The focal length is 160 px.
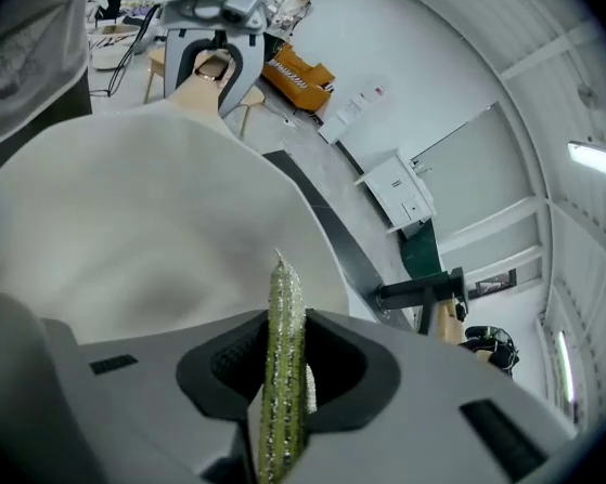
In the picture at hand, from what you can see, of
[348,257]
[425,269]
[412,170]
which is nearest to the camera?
[348,257]

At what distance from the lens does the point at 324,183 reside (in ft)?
6.457

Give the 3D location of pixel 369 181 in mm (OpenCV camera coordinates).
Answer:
(1032, -925, 2357)

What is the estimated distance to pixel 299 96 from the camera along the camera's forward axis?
188.2 centimetres

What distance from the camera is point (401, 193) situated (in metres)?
2.182

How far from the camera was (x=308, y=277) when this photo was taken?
15.4 centimetres

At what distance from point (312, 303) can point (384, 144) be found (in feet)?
9.662

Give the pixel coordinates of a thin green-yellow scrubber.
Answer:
[284,373]

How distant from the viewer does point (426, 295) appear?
10.13 inches

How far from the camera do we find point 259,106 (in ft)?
5.697

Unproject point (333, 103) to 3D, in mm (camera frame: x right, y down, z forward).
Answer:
(548, -2309, 2205)

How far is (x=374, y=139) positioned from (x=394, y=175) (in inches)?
29.16

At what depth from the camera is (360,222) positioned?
216.1 cm

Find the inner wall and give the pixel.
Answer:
[136, 238]

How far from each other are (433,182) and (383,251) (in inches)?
57.96

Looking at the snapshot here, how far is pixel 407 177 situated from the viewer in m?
2.023

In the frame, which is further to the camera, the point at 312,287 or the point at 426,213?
the point at 426,213

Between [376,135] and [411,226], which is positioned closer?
[376,135]

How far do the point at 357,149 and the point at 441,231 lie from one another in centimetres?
211.6
